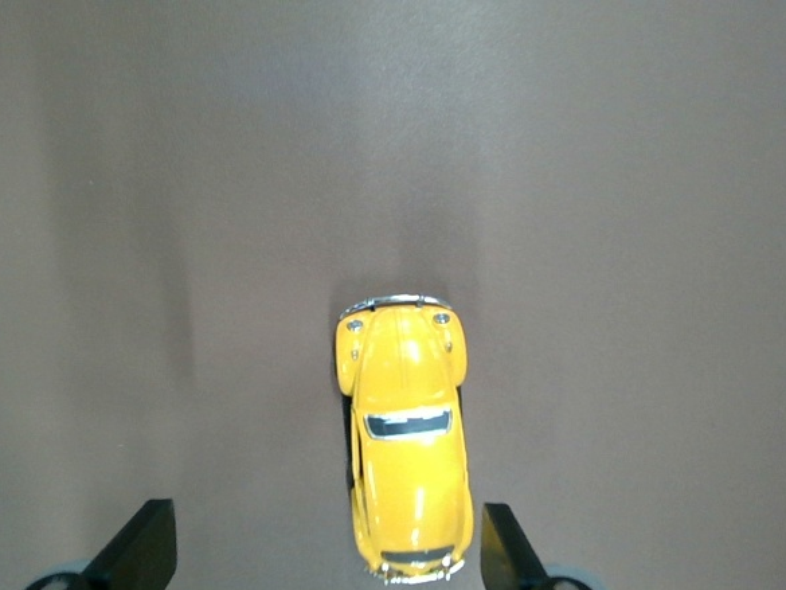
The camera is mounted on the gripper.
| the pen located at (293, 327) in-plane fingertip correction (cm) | no pen in this image |
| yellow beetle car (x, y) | (405, 445) |
